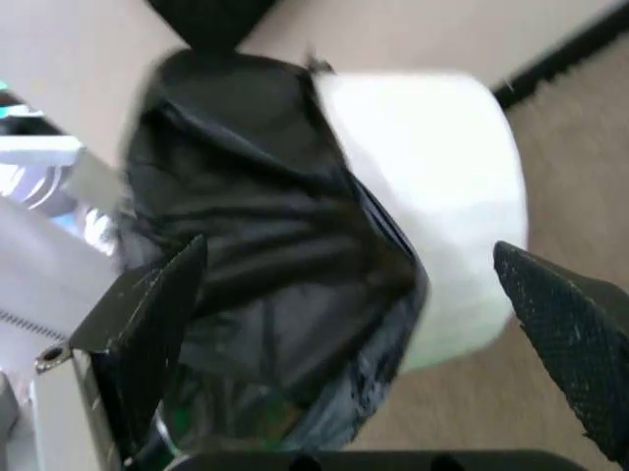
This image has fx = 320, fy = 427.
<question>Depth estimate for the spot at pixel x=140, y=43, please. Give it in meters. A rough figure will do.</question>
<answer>0.56 meters</answer>
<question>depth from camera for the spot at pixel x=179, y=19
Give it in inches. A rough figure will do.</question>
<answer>19 inches</answer>
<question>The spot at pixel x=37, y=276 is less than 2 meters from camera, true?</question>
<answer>yes</answer>
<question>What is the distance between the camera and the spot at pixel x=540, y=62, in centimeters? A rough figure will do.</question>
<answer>56 centimeters</answer>
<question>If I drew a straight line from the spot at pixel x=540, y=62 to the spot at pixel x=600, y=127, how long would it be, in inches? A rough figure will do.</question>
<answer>5 inches</answer>
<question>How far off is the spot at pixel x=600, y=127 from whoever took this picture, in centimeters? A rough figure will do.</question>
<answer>48 centimeters</answer>
